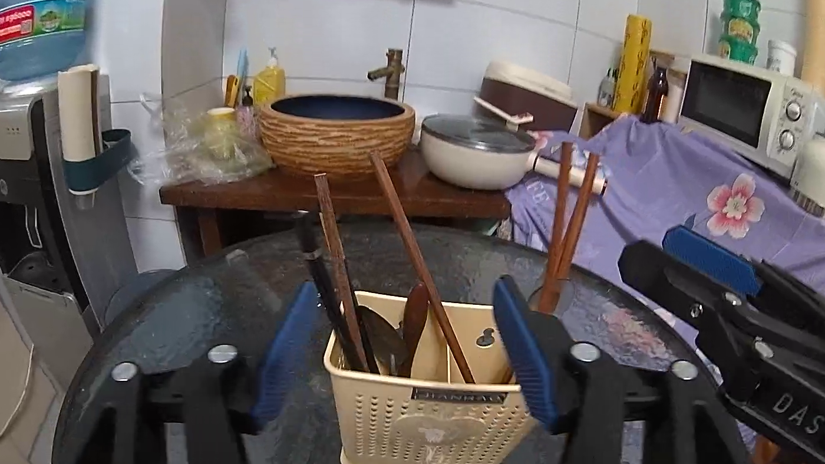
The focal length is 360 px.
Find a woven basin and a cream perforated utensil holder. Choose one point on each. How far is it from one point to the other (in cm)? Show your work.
Woven basin: pixel (339, 133), depth ≈ 71.2 cm
Cream perforated utensil holder: pixel (425, 417), depth ≈ 18.3 cm
Offset across the image ≈ 28.5 cm
Depth offset = 71.2 − 18.3 = 52.9 cm
Distance = √(offset across the image² + depth offset²) = √(28.5² + 52.9²) = 60.1 cm
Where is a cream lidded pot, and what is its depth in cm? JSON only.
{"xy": [475, 151], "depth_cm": 75.5}
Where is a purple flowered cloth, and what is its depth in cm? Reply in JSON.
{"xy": [702, 192], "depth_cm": 68.6}
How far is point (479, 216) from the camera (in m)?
0.790
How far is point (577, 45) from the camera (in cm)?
113.7
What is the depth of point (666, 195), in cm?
76.2
